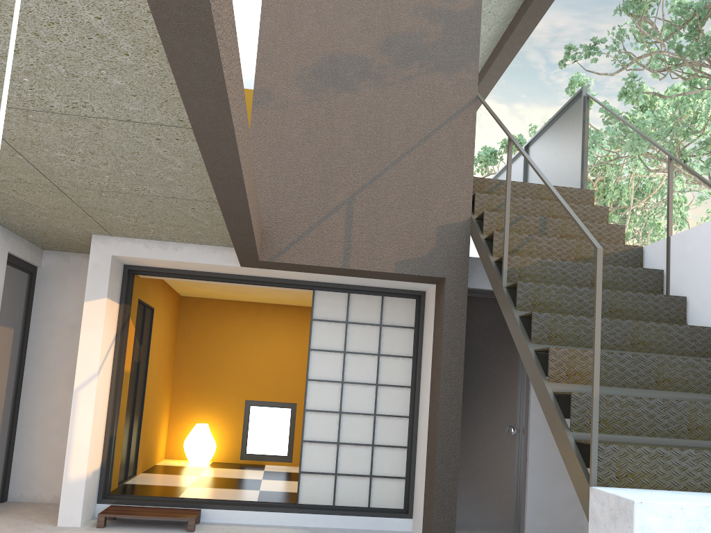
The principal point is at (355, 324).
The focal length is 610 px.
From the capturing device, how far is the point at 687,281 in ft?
12.8

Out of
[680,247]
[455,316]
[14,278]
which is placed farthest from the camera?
[14,278]

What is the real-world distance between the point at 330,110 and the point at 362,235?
1.01 meters

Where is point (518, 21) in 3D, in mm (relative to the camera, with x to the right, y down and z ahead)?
(1708, -3175, 6429)

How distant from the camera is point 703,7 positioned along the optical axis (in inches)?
216

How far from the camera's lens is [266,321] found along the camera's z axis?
7956mm

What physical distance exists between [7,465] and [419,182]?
414 cm

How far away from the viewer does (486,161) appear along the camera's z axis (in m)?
11.1

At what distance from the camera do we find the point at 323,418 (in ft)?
17.2

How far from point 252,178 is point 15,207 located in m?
1.91

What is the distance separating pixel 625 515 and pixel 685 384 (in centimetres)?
125

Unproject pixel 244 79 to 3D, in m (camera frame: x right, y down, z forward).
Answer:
(-1.49, -3.30, 8.25)

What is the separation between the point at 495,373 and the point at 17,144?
374cm

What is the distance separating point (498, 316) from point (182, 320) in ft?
14.2

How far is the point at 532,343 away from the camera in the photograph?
345 cm

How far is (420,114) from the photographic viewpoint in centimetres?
480

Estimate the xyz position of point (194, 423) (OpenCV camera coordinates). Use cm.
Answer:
(-203, 125, 772)

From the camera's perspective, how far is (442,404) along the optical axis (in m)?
4.58

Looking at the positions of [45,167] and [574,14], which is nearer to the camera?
[45,167]

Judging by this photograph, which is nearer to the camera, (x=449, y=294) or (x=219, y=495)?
(x=449, y=294)

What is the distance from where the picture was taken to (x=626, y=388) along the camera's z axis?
3225mm

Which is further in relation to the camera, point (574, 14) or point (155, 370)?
point (574, 14)

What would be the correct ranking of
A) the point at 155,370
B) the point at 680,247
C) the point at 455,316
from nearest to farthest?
the point at 680,247
the point at 455,316
the point at 155,370
